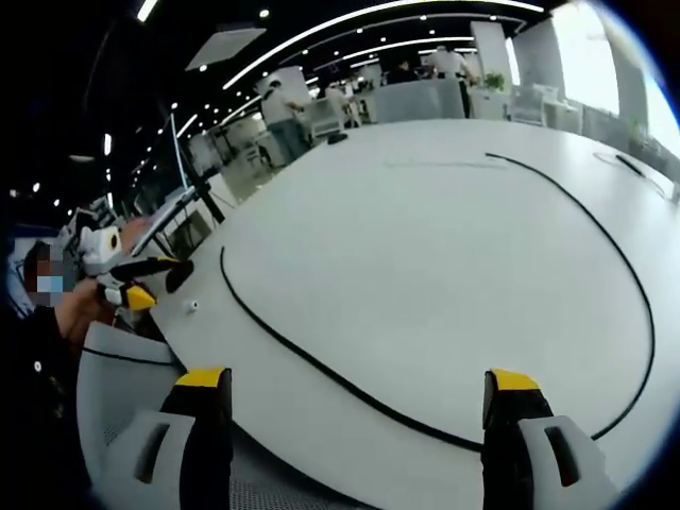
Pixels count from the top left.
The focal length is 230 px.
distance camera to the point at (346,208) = 419mm
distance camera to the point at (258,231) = 476mm
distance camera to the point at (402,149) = 598mm
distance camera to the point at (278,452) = 149mm
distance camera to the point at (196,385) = 74mm
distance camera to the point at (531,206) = 272mm
